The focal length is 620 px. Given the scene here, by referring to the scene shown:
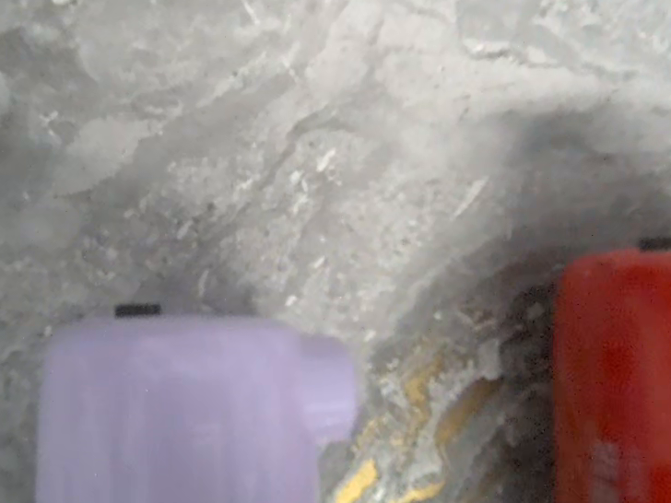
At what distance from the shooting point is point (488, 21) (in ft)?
0.367

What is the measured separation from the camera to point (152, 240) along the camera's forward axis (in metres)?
0.096

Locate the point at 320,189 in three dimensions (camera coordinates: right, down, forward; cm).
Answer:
(-0.4, -1.0, 10.4)

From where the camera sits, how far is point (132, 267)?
9.5cm

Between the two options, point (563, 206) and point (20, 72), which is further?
point (563, 206)

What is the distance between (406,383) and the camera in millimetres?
108

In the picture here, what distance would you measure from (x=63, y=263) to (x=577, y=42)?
0.092 meters

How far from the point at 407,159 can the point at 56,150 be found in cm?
5.7

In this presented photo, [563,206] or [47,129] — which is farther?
[563,206]

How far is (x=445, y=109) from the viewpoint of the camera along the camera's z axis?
110 mm

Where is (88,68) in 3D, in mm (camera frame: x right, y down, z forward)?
(-39, -27, 92)

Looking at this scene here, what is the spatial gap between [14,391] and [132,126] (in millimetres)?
44

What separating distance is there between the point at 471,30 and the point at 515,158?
0.84 inches

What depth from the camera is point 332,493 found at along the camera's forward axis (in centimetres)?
10.4

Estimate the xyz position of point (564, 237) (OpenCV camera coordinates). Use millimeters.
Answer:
(36, -2, 117)

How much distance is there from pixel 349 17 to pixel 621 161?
5.2cm

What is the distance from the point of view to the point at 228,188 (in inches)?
3.91

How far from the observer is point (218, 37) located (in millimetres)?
98

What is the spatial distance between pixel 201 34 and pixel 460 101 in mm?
44

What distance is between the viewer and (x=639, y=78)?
0.121 meters
